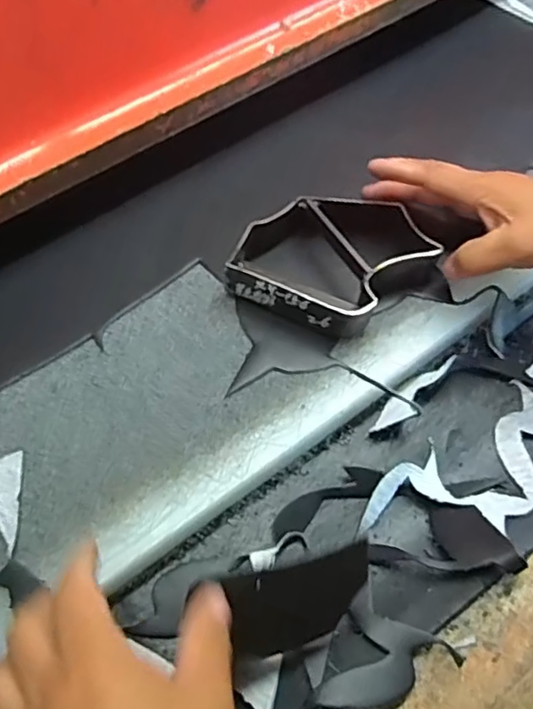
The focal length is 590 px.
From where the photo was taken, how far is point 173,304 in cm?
44.4

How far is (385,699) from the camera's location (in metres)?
0.323

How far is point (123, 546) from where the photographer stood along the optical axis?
1.152ft

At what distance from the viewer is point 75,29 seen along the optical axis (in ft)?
1.274

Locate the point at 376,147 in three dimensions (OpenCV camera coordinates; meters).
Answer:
(0.096, -0.180, 0.543)

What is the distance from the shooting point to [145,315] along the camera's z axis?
0.438 meters

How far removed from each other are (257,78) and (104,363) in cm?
26.0

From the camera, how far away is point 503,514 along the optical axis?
0.391 meters

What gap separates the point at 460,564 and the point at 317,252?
10.02 inches

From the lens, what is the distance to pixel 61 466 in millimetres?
376

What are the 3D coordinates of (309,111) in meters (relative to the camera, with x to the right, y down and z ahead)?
(0.036, -0.213, 0.549)

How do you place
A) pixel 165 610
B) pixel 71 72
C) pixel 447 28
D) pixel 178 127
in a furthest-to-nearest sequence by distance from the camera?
1. pixel 447 28
2. pixel 178 127
3. pixel 71 72
4. pixel 165 610

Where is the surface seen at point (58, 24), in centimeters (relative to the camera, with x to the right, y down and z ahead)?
(-13.0, -20.3, 37.9)

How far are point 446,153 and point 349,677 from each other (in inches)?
17.24

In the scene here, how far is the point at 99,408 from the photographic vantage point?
399mm

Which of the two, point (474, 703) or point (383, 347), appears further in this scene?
point (383, 347)

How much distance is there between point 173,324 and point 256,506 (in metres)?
0.145

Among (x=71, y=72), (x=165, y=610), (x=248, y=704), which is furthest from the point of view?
(x=71, y=72)

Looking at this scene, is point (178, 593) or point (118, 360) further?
point (118, 360)

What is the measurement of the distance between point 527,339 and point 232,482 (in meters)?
0.272

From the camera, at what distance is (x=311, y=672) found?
34.0 centimetres

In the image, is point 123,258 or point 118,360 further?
point 123,258

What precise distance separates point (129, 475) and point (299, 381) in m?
0.134
